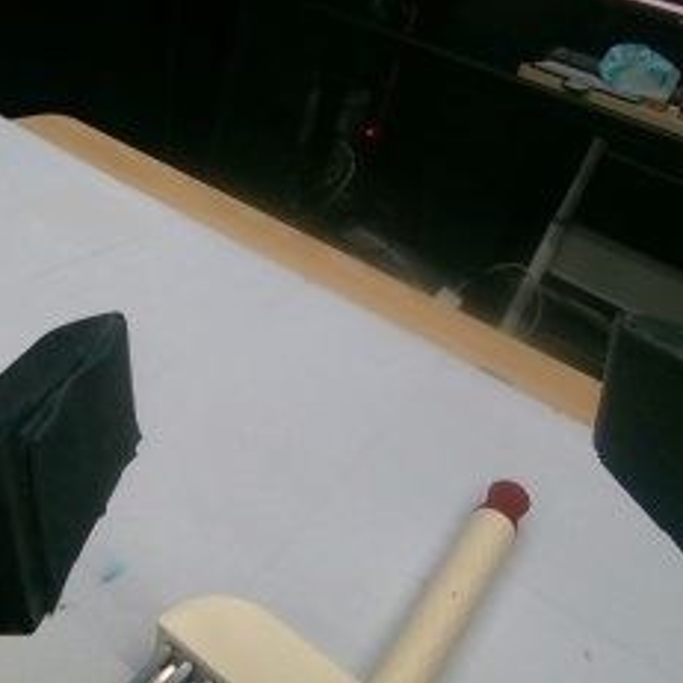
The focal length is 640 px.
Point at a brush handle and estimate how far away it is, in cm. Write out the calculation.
Location: (444, 607)
Edges: (431, 577), (477, 604)
Size in the image = √((477 − 431)² + (604 − 577)²) = 53 px
Actual size ≈ 2.1 cm
Distance from the camera = focal length × actual size / size in the image = 640 × 2.1 / 53 = 25.4 cm
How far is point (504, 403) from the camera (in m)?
0.41
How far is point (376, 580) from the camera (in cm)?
28.6
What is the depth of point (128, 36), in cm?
138.8
